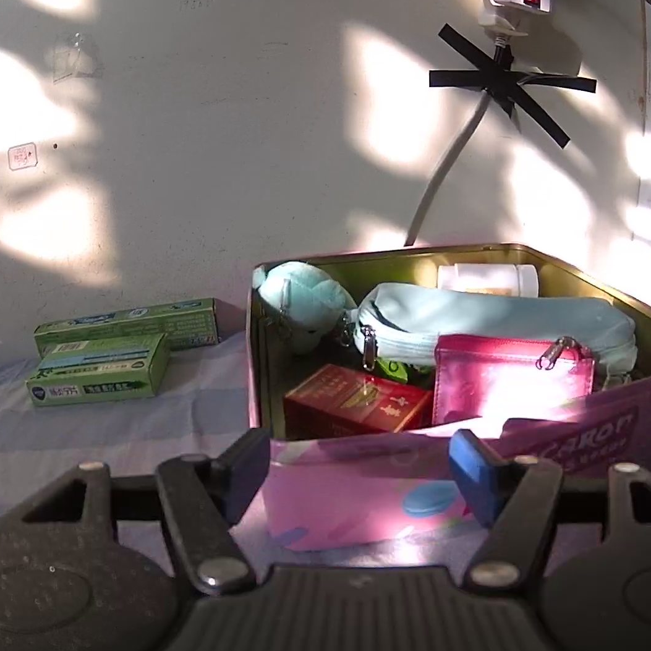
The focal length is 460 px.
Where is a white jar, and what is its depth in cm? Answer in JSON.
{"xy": [486, 279], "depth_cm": 45.9}
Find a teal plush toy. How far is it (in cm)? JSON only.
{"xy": [302, 303], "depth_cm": 35.5}
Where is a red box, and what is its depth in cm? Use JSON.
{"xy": [353, 399], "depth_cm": 30.1}
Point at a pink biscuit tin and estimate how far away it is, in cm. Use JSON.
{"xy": [566, 438], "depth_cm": 21.7}
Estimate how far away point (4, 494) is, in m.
0.23
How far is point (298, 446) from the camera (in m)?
0.19
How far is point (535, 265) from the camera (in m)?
0.49
